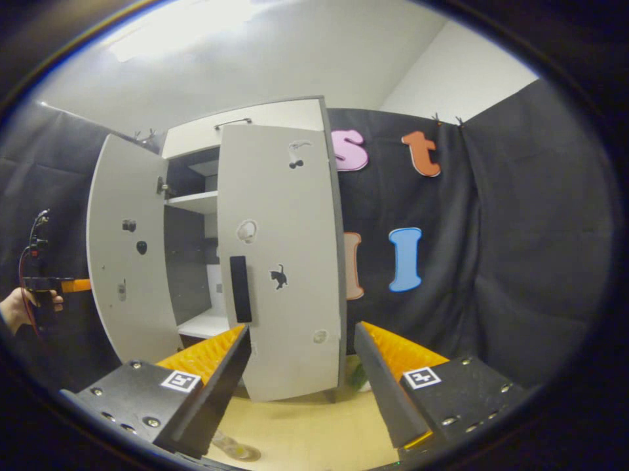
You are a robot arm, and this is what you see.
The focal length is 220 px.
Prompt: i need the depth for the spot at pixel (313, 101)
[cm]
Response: 52.3

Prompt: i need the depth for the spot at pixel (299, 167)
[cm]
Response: 46.0

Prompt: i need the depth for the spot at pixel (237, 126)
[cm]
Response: 38.6

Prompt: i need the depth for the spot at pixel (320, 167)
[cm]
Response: 47.8

